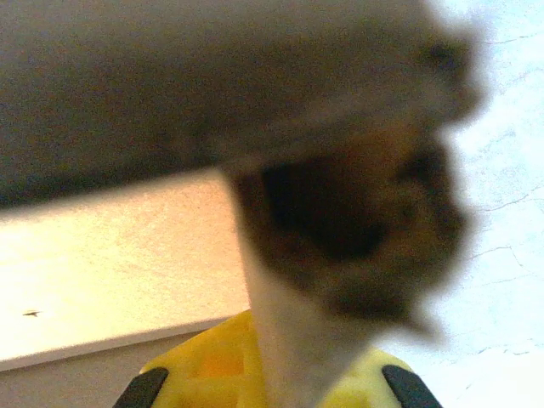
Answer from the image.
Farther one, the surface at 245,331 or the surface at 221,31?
The surface at 221,31 is more distant.

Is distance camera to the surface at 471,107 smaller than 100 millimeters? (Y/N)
N

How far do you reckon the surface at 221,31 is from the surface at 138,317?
I get 134 millimeters.

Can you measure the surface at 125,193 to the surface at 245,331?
Straight line: 92 millimeters.

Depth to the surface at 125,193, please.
Close to 143 millimeters.

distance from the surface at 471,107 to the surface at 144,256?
I get 174 millimeters.

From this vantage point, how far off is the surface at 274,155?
Roughly 152 millimeters.

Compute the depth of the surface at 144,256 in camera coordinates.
The camera is 151 millimeters from the surface at 144,256.

